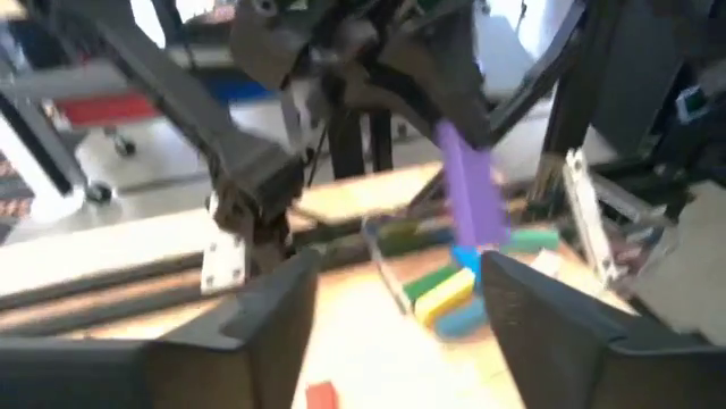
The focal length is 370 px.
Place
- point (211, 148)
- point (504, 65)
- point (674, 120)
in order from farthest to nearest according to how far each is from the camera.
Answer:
point (504, 65), point (674, 120), point (211, 148)

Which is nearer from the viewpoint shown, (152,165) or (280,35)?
(280,35)

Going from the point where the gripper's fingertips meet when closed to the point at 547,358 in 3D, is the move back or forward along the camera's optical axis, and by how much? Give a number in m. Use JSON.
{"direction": "back", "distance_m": 0.036}

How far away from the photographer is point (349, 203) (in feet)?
1.83

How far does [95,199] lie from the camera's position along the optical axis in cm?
206.2

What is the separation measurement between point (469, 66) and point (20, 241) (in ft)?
8.05

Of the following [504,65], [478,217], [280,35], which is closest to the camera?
[280,35]

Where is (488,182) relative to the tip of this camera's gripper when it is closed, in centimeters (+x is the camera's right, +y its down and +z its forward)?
(6.0, -3.4, 10.1)

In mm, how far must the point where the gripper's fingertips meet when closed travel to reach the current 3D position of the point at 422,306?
288

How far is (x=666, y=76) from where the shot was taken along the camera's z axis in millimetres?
1699

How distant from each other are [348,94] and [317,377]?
264mm

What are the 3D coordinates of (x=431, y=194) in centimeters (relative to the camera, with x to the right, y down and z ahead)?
(7.7, -1.6, 43.4)

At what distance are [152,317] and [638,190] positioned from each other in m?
0.67

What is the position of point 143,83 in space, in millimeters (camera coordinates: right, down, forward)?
(-210, -117, 343)

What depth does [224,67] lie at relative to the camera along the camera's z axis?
0.73 meters

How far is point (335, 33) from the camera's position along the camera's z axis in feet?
0.67

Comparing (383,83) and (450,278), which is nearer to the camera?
(383,83)

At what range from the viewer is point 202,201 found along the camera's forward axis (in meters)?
2.02

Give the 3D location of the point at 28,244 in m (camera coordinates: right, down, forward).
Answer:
(-0.485, 0.053, 0.523)

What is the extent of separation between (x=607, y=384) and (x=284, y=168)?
34.5 cm

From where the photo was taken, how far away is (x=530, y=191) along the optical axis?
1.577ft

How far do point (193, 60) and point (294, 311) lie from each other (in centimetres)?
78.5

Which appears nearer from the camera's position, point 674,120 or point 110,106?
point 674,120

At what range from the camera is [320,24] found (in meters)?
0.19

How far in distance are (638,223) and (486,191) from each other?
248 mm

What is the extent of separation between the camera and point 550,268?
16.42 inches

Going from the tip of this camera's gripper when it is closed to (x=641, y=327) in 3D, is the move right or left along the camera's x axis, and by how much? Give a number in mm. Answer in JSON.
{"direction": "right", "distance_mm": 37}
